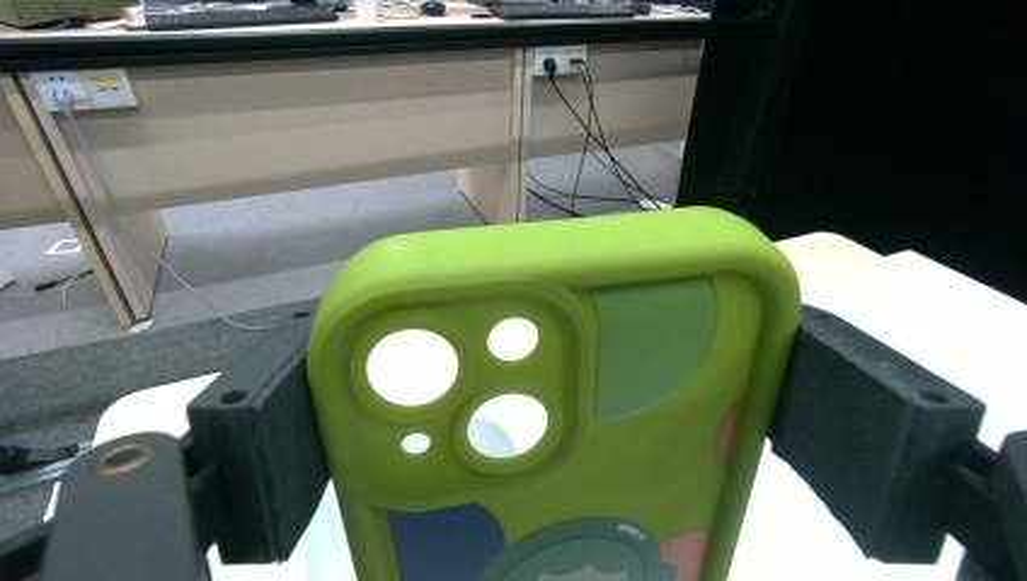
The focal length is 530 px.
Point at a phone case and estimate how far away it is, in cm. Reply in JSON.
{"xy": [546, 357], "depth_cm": 7.2}
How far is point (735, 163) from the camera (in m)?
1.418
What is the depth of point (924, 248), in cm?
112.1
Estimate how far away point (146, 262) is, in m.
1.625
